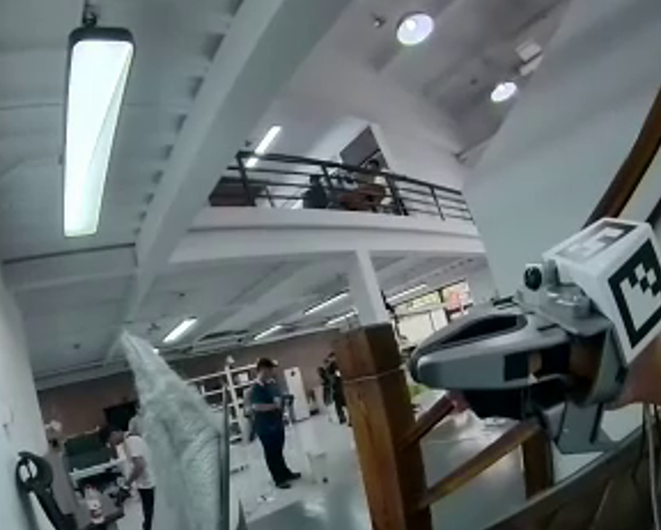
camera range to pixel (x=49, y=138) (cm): 134
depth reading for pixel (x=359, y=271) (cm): 428
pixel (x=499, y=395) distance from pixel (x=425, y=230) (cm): 543
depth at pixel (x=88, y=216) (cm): 149
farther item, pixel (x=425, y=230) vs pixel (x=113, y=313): pixel (x=425, y=230)
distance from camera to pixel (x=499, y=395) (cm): 26
